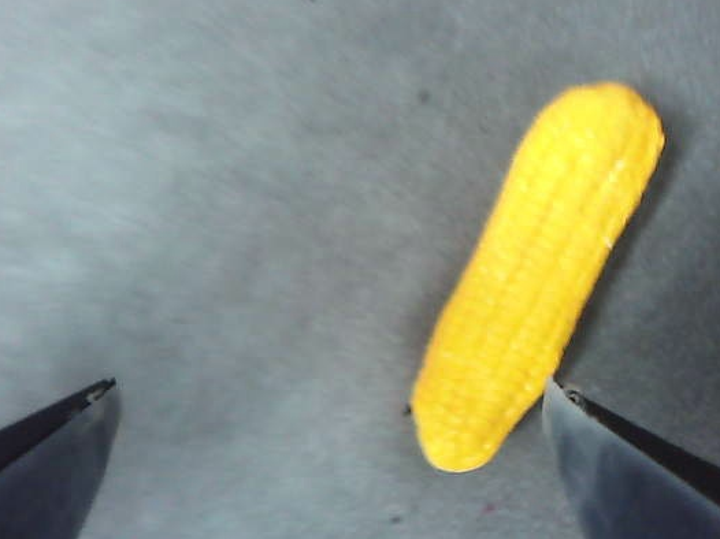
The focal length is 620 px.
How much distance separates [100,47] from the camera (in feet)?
0.949

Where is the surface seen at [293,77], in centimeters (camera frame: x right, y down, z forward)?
(-2.8, -8.1, 26.1)

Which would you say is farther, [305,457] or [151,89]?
[151,89]

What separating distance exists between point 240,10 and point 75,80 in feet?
0.282

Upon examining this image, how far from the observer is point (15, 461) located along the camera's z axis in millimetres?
89

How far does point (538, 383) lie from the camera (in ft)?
0.624

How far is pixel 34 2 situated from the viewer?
30.5 centimetres

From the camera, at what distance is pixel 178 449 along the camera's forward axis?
0.803 feet

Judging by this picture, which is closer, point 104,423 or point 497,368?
point 104,423

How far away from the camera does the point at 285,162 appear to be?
0.254 meters

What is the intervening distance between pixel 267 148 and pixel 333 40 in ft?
0.173

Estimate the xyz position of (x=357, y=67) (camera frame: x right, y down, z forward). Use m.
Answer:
(-0.001, -0.083, 0.254)

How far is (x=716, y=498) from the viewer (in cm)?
8.8

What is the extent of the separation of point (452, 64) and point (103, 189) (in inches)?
6.30

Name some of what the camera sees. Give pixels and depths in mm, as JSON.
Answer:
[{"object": "corn", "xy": [538, 274], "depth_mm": 187}]

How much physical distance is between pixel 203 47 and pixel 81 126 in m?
0.068

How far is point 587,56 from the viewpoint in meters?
0.230

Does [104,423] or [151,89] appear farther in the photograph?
[151,89]
